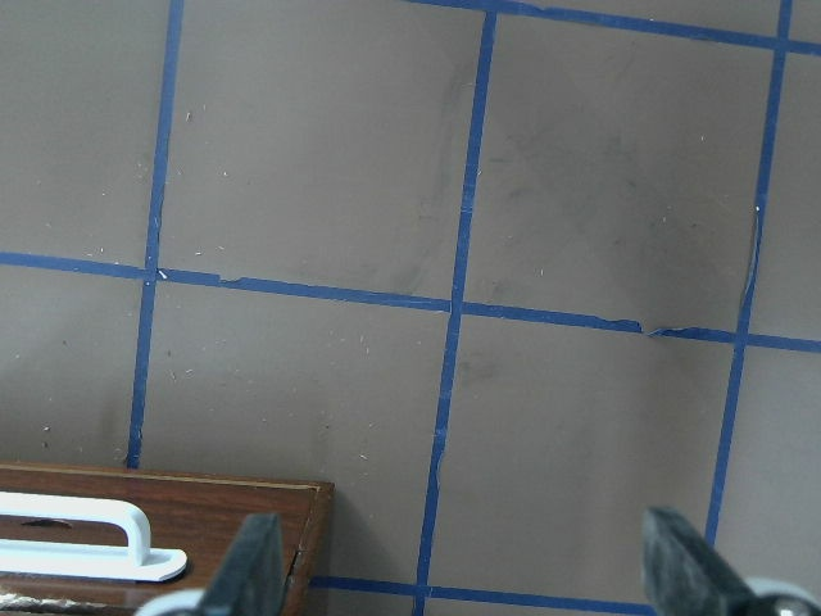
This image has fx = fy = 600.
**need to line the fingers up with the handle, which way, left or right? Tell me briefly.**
Left.

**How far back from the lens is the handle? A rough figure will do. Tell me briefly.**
Maybe 35 centimeters.

